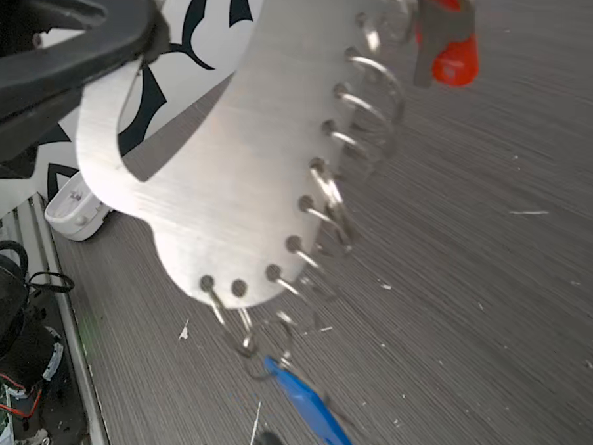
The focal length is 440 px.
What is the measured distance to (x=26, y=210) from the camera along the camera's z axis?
59.8cm

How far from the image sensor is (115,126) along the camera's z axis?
0.408ft

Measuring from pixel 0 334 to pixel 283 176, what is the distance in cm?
33.7

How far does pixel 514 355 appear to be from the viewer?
341 millimetres

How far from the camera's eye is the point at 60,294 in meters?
0.465

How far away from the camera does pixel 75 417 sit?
366 mm

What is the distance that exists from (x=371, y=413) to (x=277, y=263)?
24.9 cm

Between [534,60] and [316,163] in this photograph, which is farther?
[534,60]

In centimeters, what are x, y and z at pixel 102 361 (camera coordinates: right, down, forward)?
(-18.9, 12.9, 40.5)

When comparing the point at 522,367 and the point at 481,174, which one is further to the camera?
the point at 481,174

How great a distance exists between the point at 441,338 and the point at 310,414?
106 mm

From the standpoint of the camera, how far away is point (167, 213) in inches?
4.64

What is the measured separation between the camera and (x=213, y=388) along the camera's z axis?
366 mm

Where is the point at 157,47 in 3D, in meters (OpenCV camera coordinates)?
(-0.044, -0.051, 0.130)

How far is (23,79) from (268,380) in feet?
0.973

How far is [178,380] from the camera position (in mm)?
377

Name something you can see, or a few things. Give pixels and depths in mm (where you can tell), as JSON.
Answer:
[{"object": "red tag", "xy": [456, 70]}, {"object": "blue tag", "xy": [310, 410], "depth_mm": 326}]

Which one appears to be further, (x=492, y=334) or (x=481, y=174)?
(x=481, y=174)
